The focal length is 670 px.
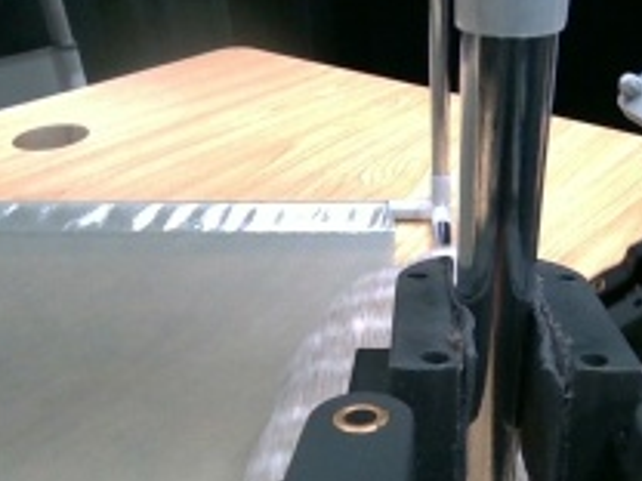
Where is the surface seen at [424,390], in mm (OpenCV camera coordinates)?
(12, 18, 78)

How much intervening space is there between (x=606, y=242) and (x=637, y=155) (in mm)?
129

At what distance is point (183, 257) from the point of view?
0.357 metres

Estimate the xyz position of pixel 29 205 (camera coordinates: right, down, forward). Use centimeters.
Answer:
(-16.6, -2.0, 41.8)

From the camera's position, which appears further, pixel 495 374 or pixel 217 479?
pixel 217 479

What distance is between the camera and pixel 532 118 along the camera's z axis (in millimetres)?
81

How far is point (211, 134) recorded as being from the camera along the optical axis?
50.4 cm

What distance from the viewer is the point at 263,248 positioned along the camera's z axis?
0.361 m

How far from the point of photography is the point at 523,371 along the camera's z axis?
0.092 meters

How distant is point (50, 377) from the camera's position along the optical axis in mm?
282

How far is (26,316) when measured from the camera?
32.2 cm

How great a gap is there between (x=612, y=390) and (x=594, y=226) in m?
0.310

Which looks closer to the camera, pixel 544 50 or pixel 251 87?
pixel 544 50

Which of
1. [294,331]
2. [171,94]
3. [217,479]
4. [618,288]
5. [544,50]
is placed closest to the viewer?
[544,50]

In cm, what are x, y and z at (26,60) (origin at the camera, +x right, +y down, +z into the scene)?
(-67.7, -41.8, 170.6)

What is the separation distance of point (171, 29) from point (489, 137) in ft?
7.694

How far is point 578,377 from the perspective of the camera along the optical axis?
2.87 inches

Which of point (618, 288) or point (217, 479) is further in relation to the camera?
point (217, 479)

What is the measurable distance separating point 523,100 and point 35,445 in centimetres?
22.9

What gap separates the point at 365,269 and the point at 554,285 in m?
0.235

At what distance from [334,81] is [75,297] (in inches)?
13.61

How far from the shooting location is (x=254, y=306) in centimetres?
31.5

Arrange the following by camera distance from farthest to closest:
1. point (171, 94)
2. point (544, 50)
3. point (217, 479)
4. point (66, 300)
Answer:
point (171, 94) → point (66, 300) → point (217, 479) → point (544, 50)
